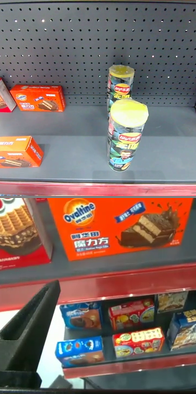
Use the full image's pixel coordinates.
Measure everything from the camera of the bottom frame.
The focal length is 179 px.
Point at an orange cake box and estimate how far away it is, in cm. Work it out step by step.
Location: (120, 225)
Opposite edges: (57, 229), (184, 229)
Span in the image = 184 - 57 = 127 px
Physical span ≈ 17.4 cm
Distance from the camera = focal length · physical span / span in the image = 179 · 17.4 / 127 = 24.5 cm
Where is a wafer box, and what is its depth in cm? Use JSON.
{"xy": [0, 230], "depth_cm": 22.5}
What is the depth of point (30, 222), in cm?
22.3
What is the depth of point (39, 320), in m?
0.093
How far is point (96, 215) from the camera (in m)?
0.221
